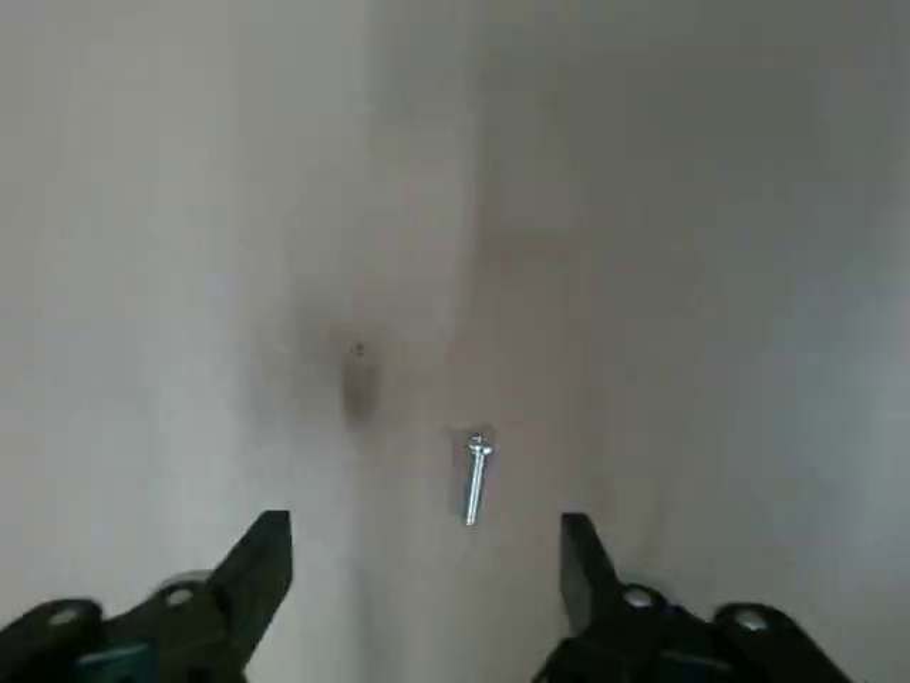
The long silver screw @ (481, 447) — how far ahead of the fingertips along the approach axis?
1.5 in

what sideways move puts the gripper in line with the long silver screw @ (481, 447)?
0.6 in to the right

